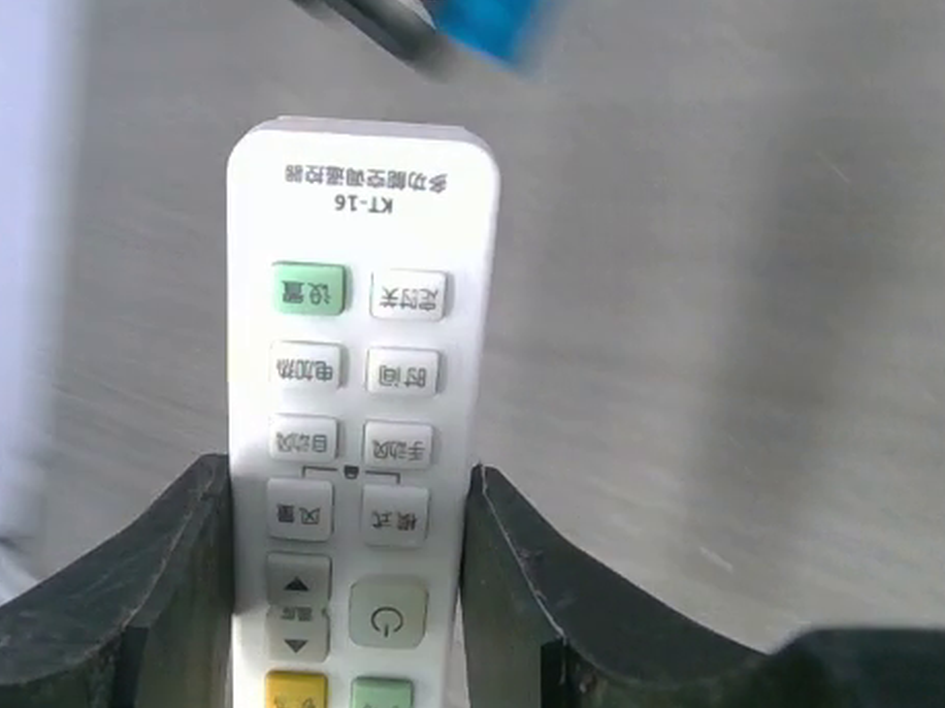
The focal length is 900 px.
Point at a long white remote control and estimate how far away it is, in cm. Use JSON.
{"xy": [362, 201], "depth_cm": 11.5}
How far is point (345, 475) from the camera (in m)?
0.13
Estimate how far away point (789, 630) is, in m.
0.28
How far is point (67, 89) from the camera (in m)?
0.60
